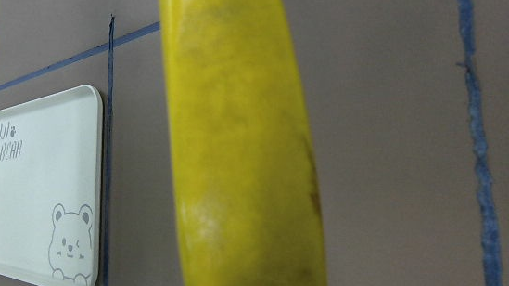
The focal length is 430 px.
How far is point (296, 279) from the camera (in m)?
0.112
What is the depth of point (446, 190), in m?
0.282
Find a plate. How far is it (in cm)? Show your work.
Position in the image: (38, 179)
Edges: (34, 283), (39, 98)
Size in the image = √((39 − 34)² + (283 − 98)²) = 185 px
True size ≈ 27.0 cm
Depth = focal length × true size ÷ size in the image = 430 × 27.0 ÷ 185 = 62.8 cm
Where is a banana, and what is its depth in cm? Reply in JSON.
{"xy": [248, 213], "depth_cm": 11.2}
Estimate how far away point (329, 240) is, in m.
0.333
